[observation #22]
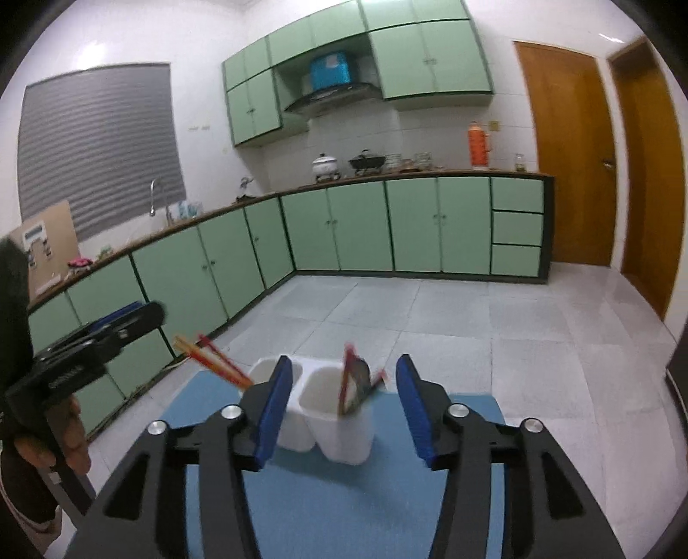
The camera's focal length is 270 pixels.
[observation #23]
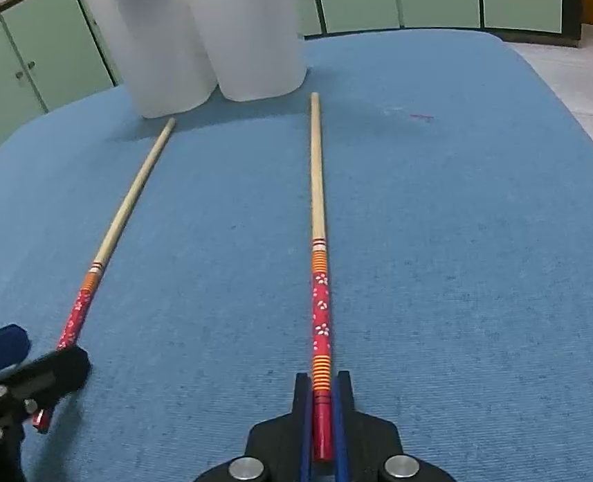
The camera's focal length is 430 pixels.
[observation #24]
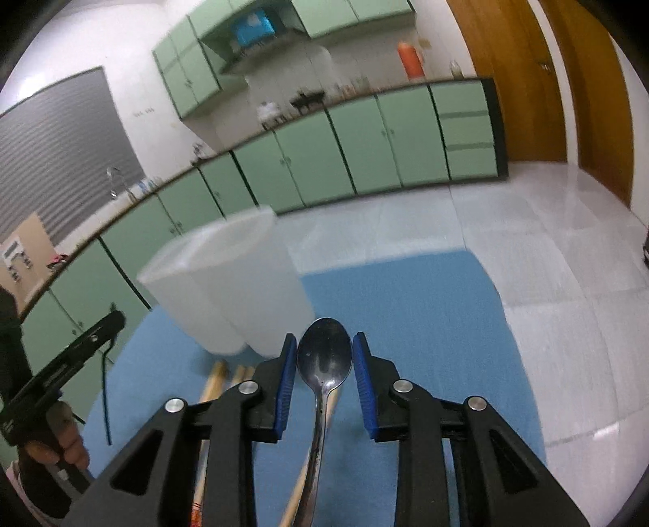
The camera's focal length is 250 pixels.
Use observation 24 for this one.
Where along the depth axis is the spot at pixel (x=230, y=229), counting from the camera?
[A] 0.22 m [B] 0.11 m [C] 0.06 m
[A]
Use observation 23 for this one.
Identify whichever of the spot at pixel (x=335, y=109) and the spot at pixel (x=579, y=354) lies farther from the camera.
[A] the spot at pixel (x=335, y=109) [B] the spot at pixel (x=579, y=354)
[A]
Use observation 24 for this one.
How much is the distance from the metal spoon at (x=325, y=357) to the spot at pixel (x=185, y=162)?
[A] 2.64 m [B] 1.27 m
[A]
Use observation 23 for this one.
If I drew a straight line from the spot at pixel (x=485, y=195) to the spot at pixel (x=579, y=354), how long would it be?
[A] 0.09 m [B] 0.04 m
[A]
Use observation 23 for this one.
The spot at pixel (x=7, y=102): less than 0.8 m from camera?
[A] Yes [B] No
[B]
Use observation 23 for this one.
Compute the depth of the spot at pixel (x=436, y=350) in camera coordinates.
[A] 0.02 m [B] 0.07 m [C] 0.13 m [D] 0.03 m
[C]
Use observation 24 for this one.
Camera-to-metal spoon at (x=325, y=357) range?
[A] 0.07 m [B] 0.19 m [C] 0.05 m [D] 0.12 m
[D]
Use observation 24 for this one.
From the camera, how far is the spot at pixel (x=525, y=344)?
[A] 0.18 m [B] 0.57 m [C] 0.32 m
[B]
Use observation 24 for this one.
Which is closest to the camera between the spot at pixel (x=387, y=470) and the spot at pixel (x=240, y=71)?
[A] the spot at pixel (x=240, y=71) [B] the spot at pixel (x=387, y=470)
[B]
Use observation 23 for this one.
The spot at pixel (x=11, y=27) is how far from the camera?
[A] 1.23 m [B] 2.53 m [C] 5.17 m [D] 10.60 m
[A]
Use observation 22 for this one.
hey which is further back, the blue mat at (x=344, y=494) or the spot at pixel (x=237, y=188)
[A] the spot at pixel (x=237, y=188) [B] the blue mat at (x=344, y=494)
[A]
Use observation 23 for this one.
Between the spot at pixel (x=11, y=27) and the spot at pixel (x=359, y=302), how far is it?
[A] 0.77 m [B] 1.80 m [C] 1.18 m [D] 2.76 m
[B]
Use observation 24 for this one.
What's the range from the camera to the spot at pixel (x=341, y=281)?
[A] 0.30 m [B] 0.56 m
[A]
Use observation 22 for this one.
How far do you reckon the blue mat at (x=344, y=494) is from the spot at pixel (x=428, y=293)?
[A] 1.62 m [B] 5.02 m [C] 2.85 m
[A]
